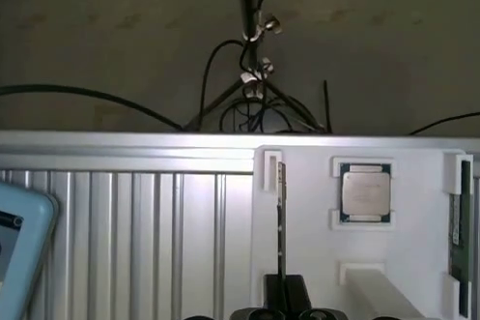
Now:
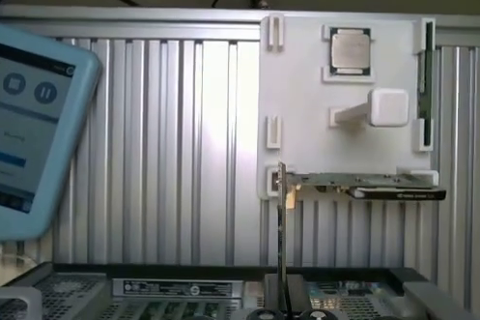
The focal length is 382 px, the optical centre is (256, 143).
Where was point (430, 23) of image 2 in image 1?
[466, 161]
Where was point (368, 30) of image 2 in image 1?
[388, 166]
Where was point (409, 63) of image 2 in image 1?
[438, 203]
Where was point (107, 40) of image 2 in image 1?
[68, 172]
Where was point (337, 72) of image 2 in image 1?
[349, 219]
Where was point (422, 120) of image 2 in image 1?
[457, 283]
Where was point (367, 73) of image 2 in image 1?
[386, 221]
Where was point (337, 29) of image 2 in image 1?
[349, 165]
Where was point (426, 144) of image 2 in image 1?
[462, 314]
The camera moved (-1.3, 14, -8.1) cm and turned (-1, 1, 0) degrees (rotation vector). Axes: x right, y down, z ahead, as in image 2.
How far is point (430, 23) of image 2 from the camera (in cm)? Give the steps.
In image 1: (466, 161)
Lens distortion: small
Corrected for the turn = (466, 161) rotated by (1, -1, 0) degrees = (457, 154)
Shift in y = 154 - 23 = 131 px
Pixels from centre = 154 - 143 = 11 px
Depth = (focal length · move down - pixels from centre · move ahead) / shift = (382 · 14 - 11 · (-8.1)) / 131 = (5348 - (-89.1)) / 131 = 5437.1 / 131 = 41.5 cm
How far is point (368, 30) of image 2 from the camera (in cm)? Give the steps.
In image 1: (388, 166)
Lens distortion: small
Corrected for the turn = (388, 166) rotated by (1, -1, 0) degrees = (380, 159)
Shift in y = 159 - 30 = 129 px
Pixels from centre = 159 - 143 = 16 px
Depth = (focal length · move down - pixels from centre · move ahead) / shift = (382 · 14 - 16 · (-8.1)) / 129 = (5348 - (-129.6)) / 129 = 5477.6 / 129 = 42.5 cm
